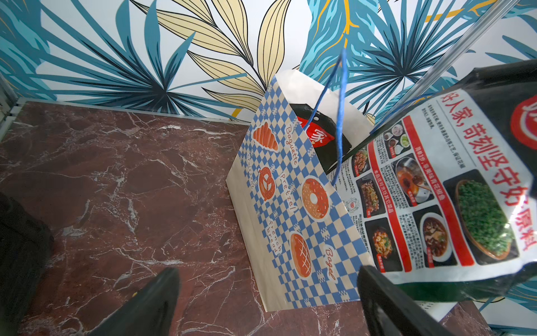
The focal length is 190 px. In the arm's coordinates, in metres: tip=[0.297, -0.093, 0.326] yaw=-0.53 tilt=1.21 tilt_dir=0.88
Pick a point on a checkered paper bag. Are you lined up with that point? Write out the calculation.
Checkered paper bag: pixel (308, 253)
Spot straight below the gripper: (196, 318)
Gap right in the image ≈ 0.107 m
Gap up in the image ≈ 0.055 m
Image right, in the arm's axes = (cos(yaw), sin(yaw)) = (cos(-0.53), sin(-0.53)) = (0.863, -0.506)
Image up, in the arm's axes = (-sin(yaw), cos(yaw)) = (0.506, 0.863)
Move = gap right × image right + gap up × image up = 0.107 × (0.863, -0.506) + 0.055 × (0.506, 0.863) = (0.120, -0.007) m
Goal = tip + move = (0.297, -0.093) + (0.120, -0.007) = (0.417, -0.100) m
Length of the move = √(0.120² + (-0.007)²) = 0.120 m
Lined up (within 0.02 m)? 0.120 ≥ 0.02, so no
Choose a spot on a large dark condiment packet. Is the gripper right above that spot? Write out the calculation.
Large dark condiment packet: pixel (321, 130)
Spot straight below the gripper: (196, 318)
Gap right in the image ≈ 0.136 m
Gap up in the image ≈ 0.249 m
Image right, in the arm's axes = (cos(yaw), sin(yaw)) = (cos(-0.53), sin(-0.53)) = (0.863, -0.506)
Image up, in the arm's axes = (-sin(yaw), cos(yaw)) = (0.506, 0.863)
Move = gap right × image right + gap up × image up = 0.136 × (0.863, -0.506) + 0.249 × (0.506, 0.863) = (0.243, 0.146) m
Goal = tip + move = (0.297, -0.093) + (0.243, 0.146) = (0.540, 0.053) m
Length of the move = √(0.243² + 0.146²) = 0.283 m
Lined up (within 0.02 m)? 0.283 ≥ 0.02, so no
